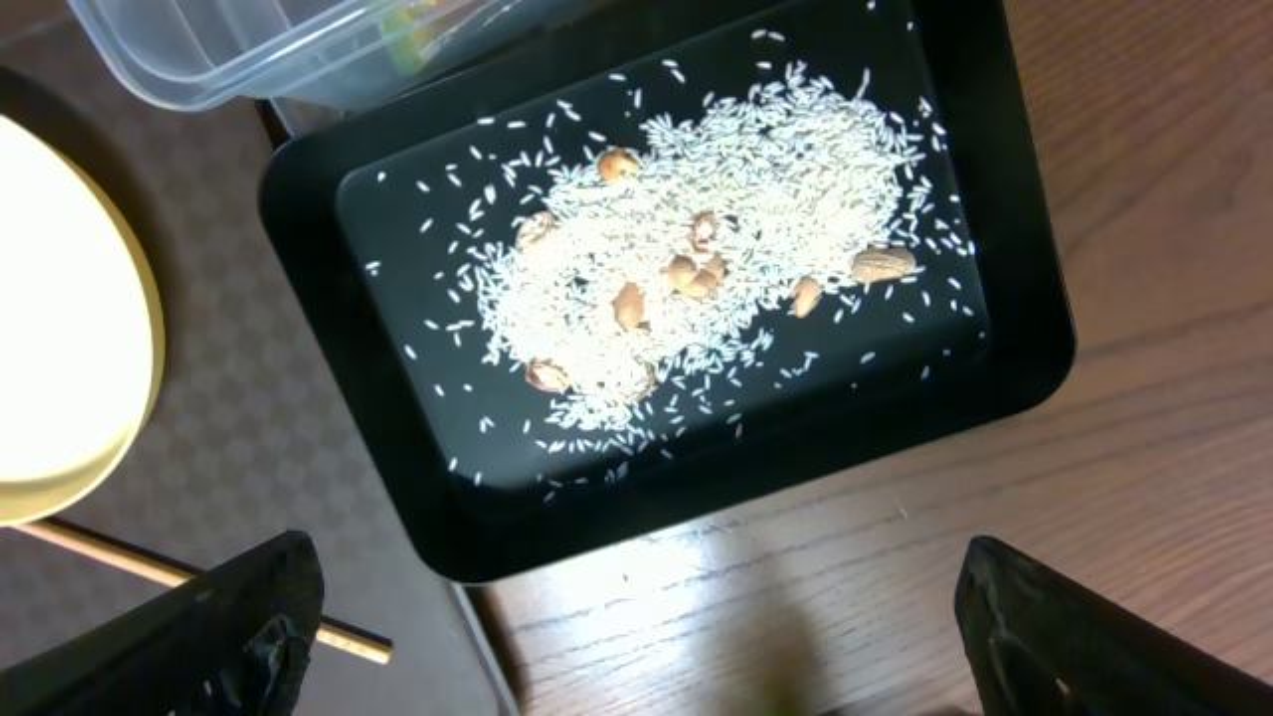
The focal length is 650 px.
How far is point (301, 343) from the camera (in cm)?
28.6
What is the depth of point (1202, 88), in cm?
26.1
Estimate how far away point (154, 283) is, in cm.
27.9
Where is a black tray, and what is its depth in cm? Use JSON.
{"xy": [965, 368], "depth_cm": 28.4}
